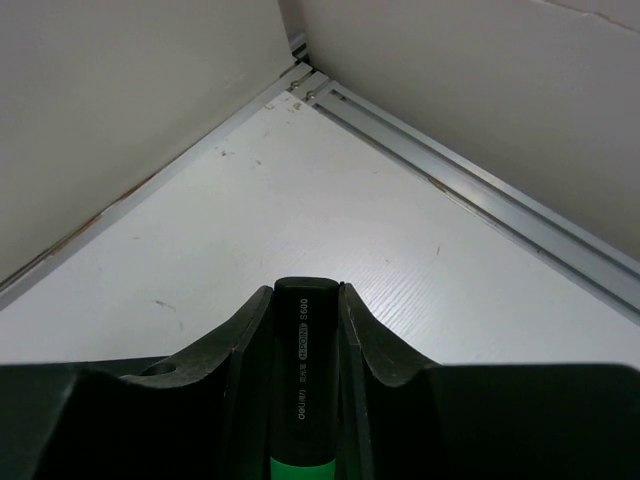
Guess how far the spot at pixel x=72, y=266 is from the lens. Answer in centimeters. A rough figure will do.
Roughly 40 cm
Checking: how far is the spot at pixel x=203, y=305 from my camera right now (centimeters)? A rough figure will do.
Roughly 36 cm
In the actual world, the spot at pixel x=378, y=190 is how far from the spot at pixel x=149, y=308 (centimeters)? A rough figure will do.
Roughly 25 cm
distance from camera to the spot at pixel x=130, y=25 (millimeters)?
Roughly 367 mm
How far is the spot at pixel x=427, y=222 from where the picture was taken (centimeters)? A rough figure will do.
Roughly 37 cm
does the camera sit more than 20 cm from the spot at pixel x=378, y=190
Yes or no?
Yes
